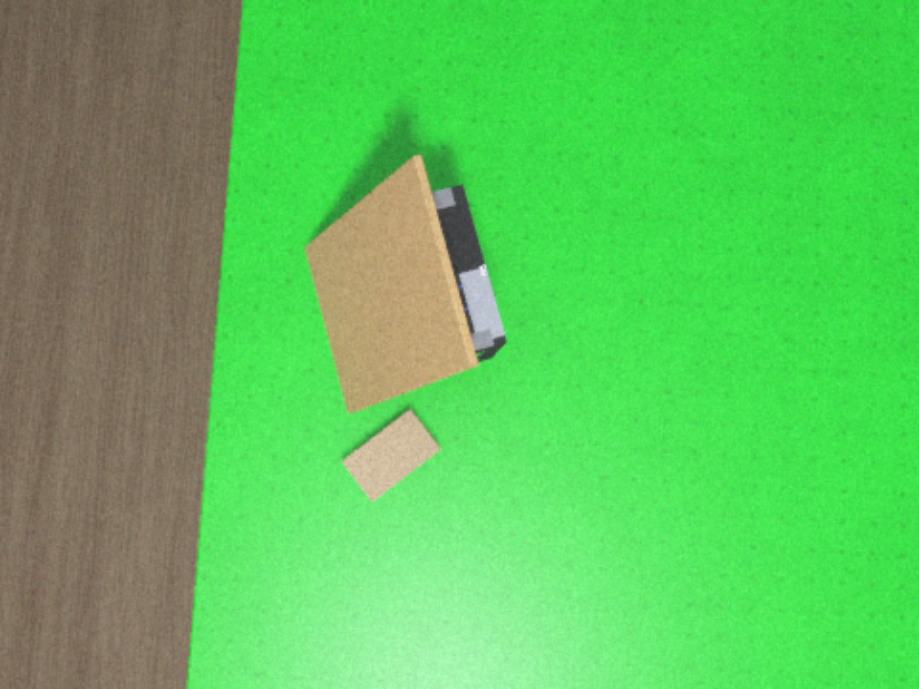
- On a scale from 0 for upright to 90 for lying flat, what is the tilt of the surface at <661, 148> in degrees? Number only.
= 90
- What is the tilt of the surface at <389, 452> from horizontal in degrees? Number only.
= 0
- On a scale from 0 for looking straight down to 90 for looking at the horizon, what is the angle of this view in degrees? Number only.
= 7
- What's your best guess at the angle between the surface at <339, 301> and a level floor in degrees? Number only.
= 62
